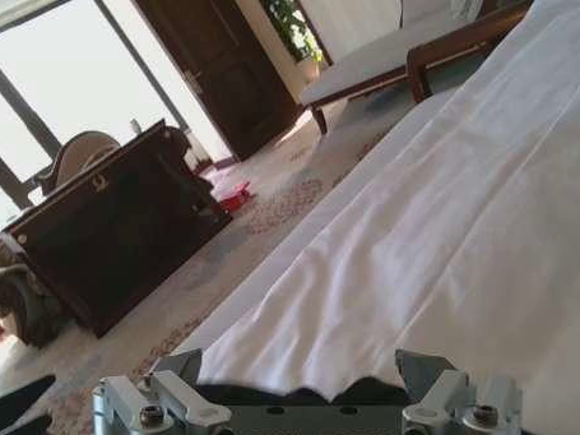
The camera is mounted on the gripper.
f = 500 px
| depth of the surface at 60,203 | 302.3 cm |
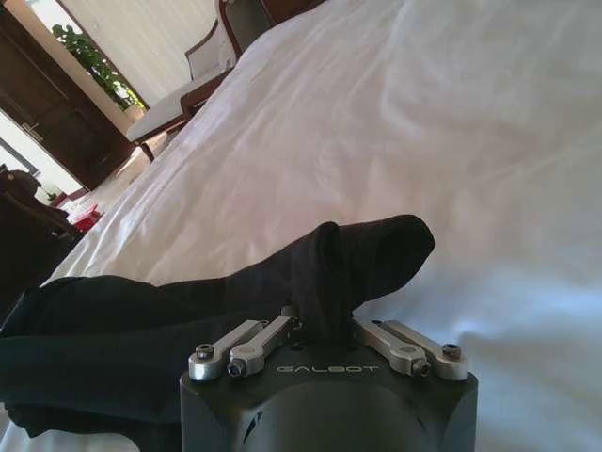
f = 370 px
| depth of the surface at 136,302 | 36.0 cm |
